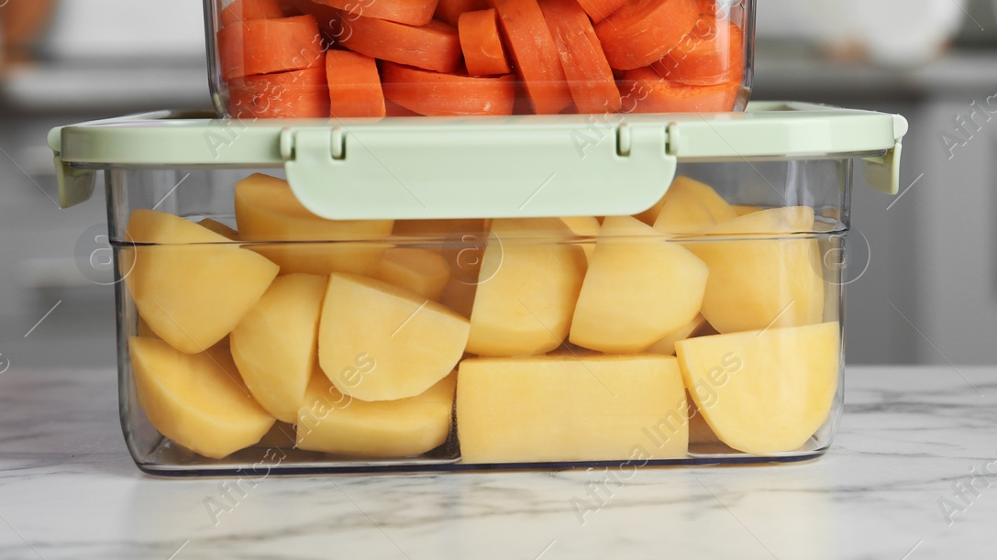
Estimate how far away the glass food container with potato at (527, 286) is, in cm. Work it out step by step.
Edges: (59, 201), (898, 185)
Actual size ≈ 20.8 cm
Size in the image = √((898 - 59)² + (201 - 185)²) = 839 px
Focal length ≈ 3300 px
Distance from the camera = focal length · actual size / size in the image = 3300 · 20.8 / 839 = 81.8 cm
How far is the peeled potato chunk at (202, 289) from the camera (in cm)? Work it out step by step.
Edges: (130, 214), (257, 301)
Actual size ≈ 3.8 cm
Size in the image = √((257 - 130)² + (301 - 214)²) = 154 px
Distance from the camera = focal length · actual size / size in the image = 3300 · 3.8 / 154 = 81.4 cm
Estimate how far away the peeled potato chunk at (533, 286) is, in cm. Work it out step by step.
Edges: (526, 217), (526, 355)
Actual size ≈ 3.4 cm
Size in the image = 355 - 217 = 138 px
Distance from the camera = focal length · actual size / size in the image = 3300 · 3.4 / 138 = 81.3 cm
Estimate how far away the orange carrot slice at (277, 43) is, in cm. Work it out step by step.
Edges: (219, 52), (322, 37)
Actual size ≈ 2.7 cm
Size in the image = √((322 - 219)² + (52 - 37)²) = 104 px
Distance from the camera = focal length · actual size / size in the image = 3300 · 2.7 / 104 = 85.7 cm
